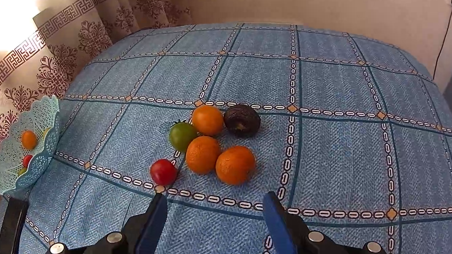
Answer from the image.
Q1. If a cloth were dragged sideways across the view toward the left, which would be the final one it met, the red tomato located at (163, 172) or the dark fruit located at (242, 120)?
[a] the red tomato
[b] the dark fruit
A1. a

Q2. From the camera's spot, on which side of the red tomato located at (163, 172) should I tell someone to look for the dark fruit located at (242, 120), left or right?
[a] right
[b] left
A2. a

Q3. If you slide a card upward over the picture from the bottom, which of the dark fruit located at (242, 120) or the red tomato located at (163, 172) disappears later?
[a] the red tomato
[b] the dark fruit
A3. b

